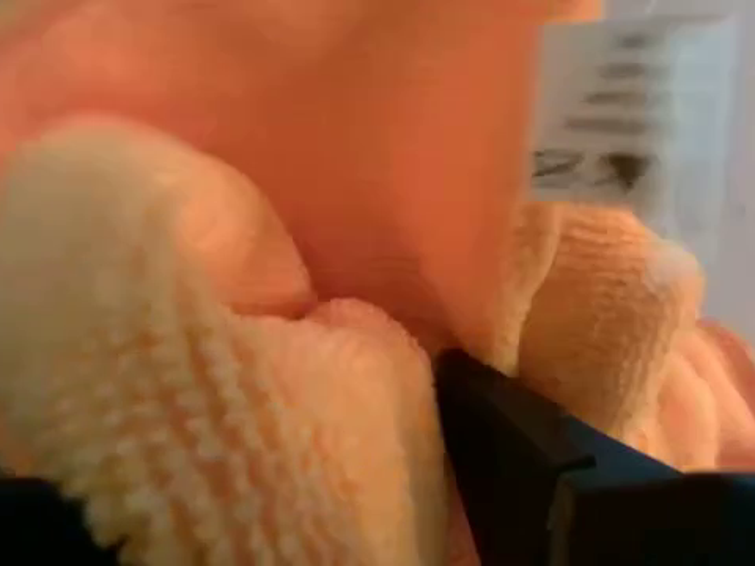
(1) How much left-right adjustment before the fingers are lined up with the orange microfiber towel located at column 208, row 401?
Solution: 1 in left
